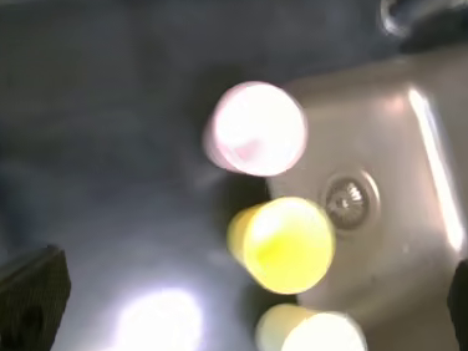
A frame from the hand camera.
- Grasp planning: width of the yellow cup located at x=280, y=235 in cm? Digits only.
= 7.7
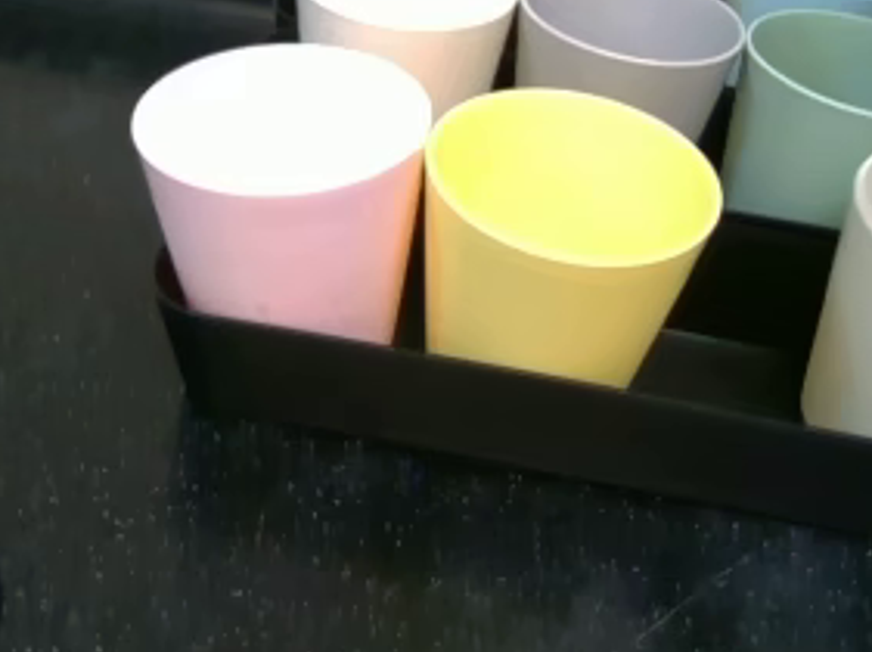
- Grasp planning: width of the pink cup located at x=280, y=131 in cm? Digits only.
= 6.9
